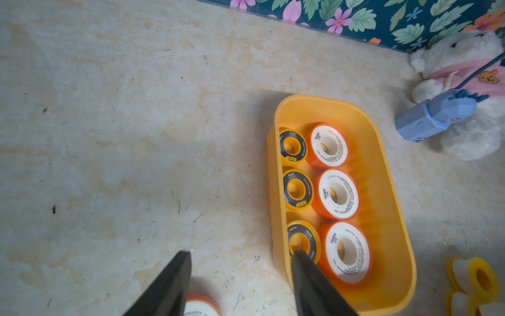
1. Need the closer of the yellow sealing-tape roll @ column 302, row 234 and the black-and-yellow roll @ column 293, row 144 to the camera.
the yellow sealing-tape roll
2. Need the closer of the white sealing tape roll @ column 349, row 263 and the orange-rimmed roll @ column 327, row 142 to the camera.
the white sealing tape roll
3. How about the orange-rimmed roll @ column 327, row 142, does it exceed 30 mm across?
yes
